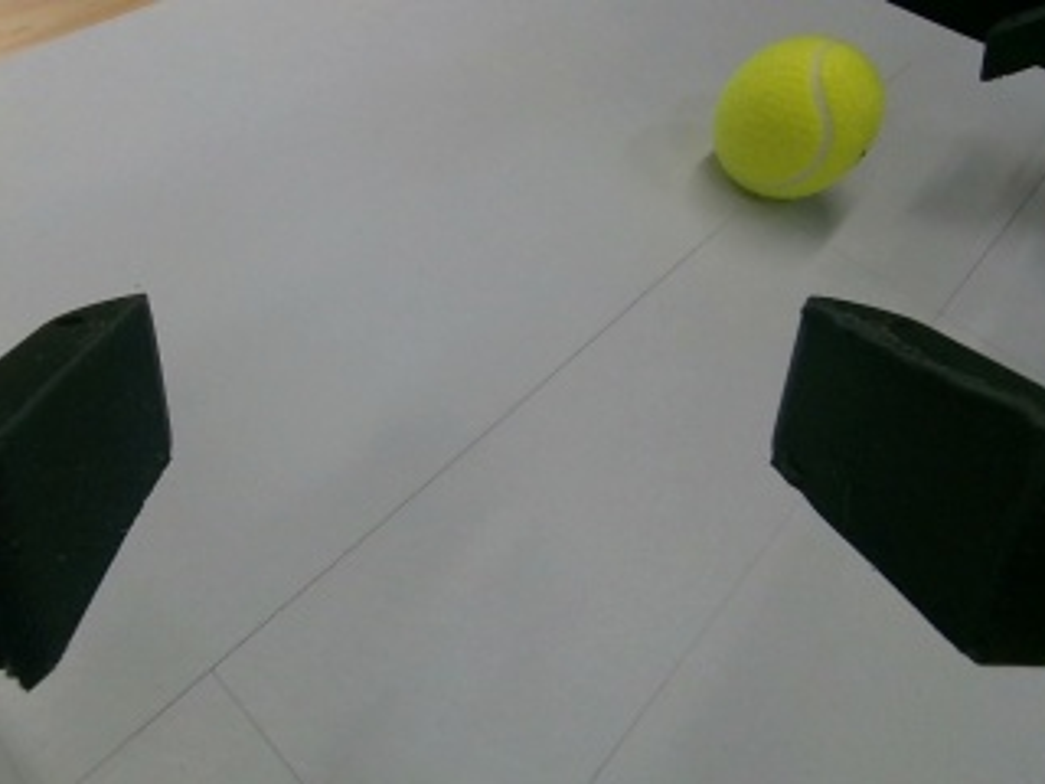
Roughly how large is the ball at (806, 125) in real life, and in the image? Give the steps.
True size ≈ 6.3 cm
Opposite edges: (743, 62), (849, 169)
Apparent size = √((849 − 743)² + (169 − 62)²) = 151 px
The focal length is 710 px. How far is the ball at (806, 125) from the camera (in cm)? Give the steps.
Depth = focal length × true size / apparent size = 710 × 6.3 / 151 = 29.6 cm
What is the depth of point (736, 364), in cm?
27.4
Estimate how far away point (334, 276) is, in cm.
27.7
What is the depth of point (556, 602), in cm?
21.2
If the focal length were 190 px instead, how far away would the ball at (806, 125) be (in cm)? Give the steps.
Depth = focal length × true size / apparent size = 190 × 6.3 / 151 = 7.9 cm
